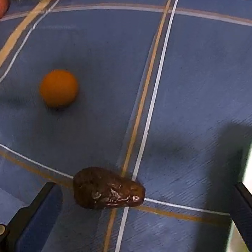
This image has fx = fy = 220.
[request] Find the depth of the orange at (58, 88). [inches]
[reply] 7.5 inches
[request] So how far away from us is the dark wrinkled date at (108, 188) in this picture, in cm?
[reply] 15.0 centimetres
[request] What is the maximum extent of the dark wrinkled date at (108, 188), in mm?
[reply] 54 millimetres
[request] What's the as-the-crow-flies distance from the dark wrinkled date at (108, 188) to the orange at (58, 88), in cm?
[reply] 10.5 centimetres
